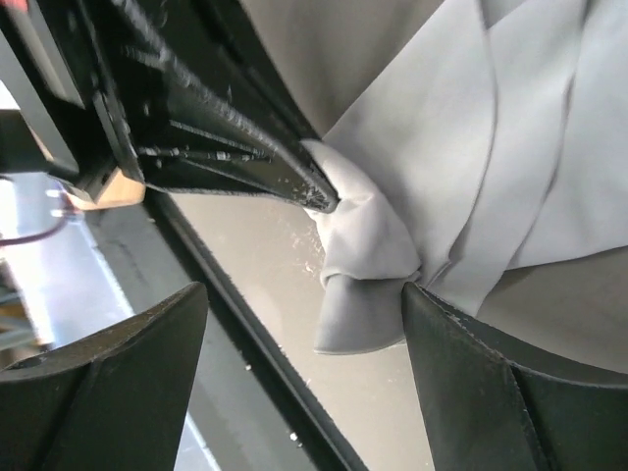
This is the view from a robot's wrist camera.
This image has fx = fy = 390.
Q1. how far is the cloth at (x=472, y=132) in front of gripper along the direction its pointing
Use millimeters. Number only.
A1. 32

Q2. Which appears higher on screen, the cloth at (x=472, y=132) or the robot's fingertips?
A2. the cloth at (x=472, y=132)

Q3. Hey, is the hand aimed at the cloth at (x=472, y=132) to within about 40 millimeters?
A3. no

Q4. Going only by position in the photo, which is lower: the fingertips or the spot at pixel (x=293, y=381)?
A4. the spot at pixel (x=293, y=381)

